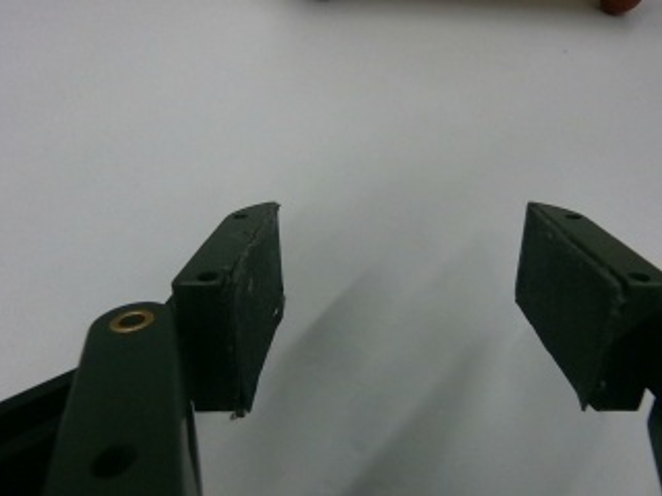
Prompt: How much extra distance from the camera does the point at x=327, y=108 have compared with the point at x=34, y=373?
Response: approx. 4.2 cm

Prompt: distance camera the point at x=487, y=255
Response: approx. 13.1 cm

Prompt: closest to cam between the point at x=512, y=141 and the point at x=640, y=362?
Response: the point at x=640, y=362

Prompt: Checking: how far is the point at x=462, y=54 from my camera right now?
Response: approx. 17.3 cm

